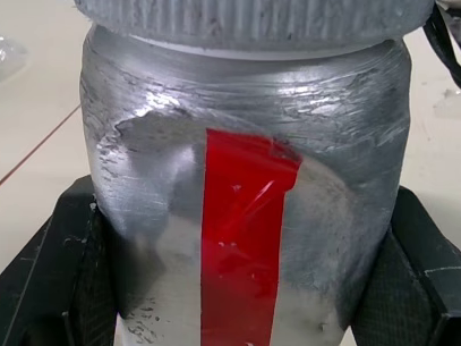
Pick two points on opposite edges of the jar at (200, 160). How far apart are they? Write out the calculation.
Actual span ≈ 4.6 cm
Opposite edges: (90, 160), (401, 160)
Span in the image = 401 − 90 = 311 px
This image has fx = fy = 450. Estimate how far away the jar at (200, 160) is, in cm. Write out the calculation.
Distance from the camera = focal length × actual span ÷ span in the image = 450 × 4.6 ÷ 311 = 6.7 cm
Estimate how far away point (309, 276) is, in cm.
6.5
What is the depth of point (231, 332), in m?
0.07
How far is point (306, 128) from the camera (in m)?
0.06
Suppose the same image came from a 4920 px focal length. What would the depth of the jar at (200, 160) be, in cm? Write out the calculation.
Distance from the camera = focal length × actual span ÷ span in the image = 4920 × 4.6 ÷ 311 = 72.8 cm
